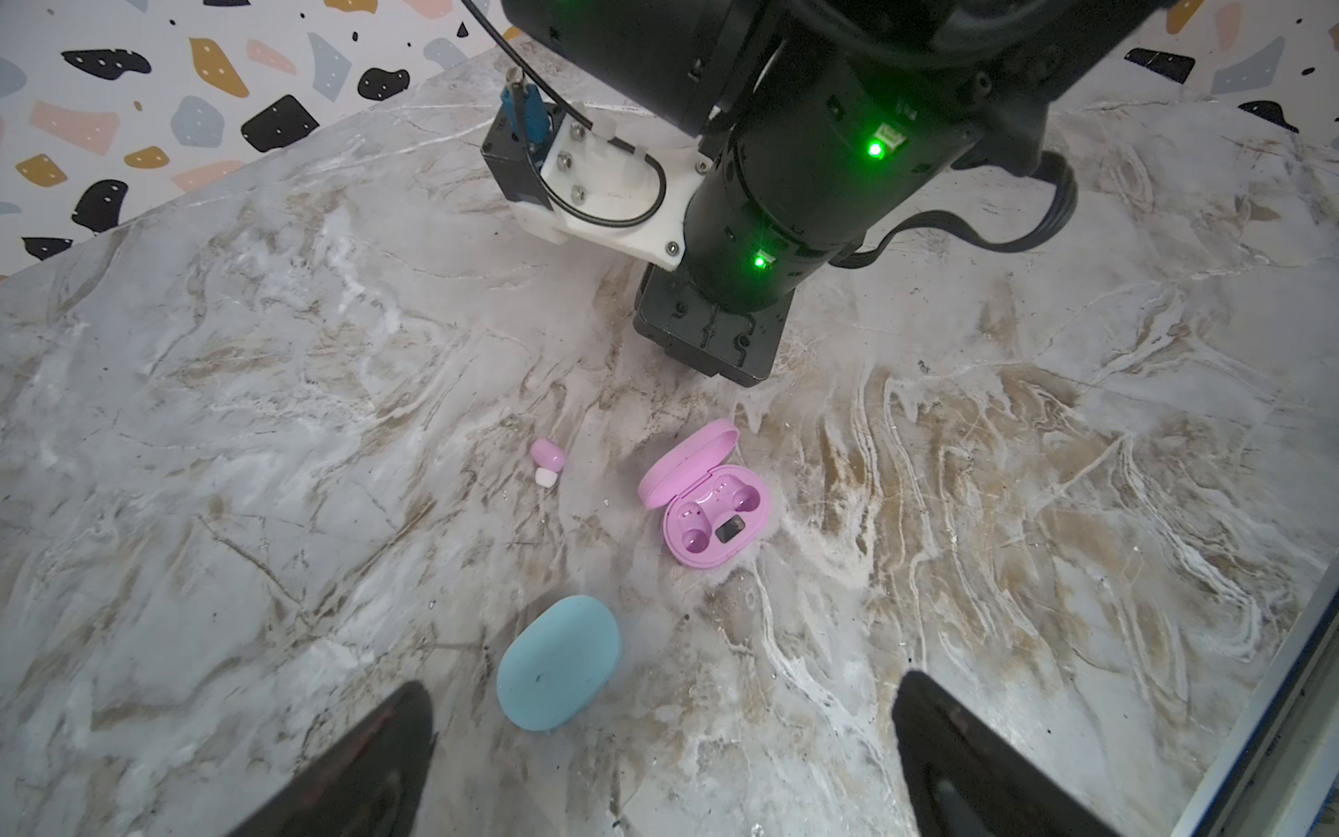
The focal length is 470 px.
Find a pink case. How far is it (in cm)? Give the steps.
Pixel: (713, 492)
Edge pixels: (678, 445), (738, 552)
Size in pixels = √((738 - 678)² + (552 - 445)²) = 123 px
Physical size ≈ 6.1 cm
Depth = focal length · physical size / size in pixels = 470 · 6.1 / 123 = 23.3 cm
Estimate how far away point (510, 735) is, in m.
0.221
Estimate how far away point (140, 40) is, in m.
0.346
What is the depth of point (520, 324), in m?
0.322
